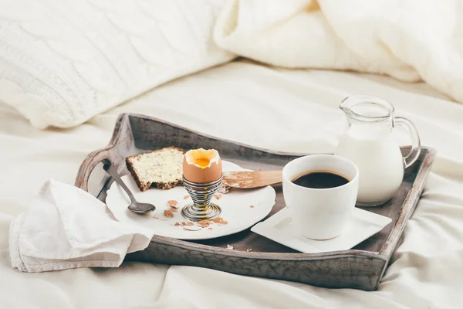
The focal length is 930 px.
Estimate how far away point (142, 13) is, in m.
1.525
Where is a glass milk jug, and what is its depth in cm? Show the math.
Location: (375, 147)
Opposite edges: (366, 96), (385, 202)
Span in pixels = sqrt((385 - 366)**2 + (202 - 96)**2) = 108 px
Actual span ~ 13.1 cm
Distance = focal length * actual span / span in pixels = 930 * 13.1 / 108 = 112.8 cm
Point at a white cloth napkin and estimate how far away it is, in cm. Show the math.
Location: (71, 232)
Opposite edges: (11, 229), (151, 235)
Span in pixels = sqrt((151 - 11)**2 + (235 - 229)**2) = 140 px
Actual span ~ 15.9 cm
Distance = focal length * actual span / span in pixels = 930 * 15.9 / 140 = 105.6 cm
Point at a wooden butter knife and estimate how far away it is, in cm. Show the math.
Location: (251, 178)
Opposite edges: (222, 180), (282, 178)
Span in pixels = sqrt((282 - 222)**2 + (180 - 178)**2) = 60 px
Actual span ~ 7.5 cm
Distance = focal length * actual span / span in pixels = 930 * 7.5 / 60 = 116.2 cm
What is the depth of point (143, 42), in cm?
151.1
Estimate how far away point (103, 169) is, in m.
1.231
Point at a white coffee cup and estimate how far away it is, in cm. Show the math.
Location: (320, 201)
Opposite edges: (320, 239), (321, 154)
Span in pixels = sqrt((321 - 320)**2 + (239 - 154)**2) = 85 px
Actual span ~ 9.5 cm
Distance = focal length * actual span / span in pixels = 930 * 9.5 / 85 = 103.9 cm
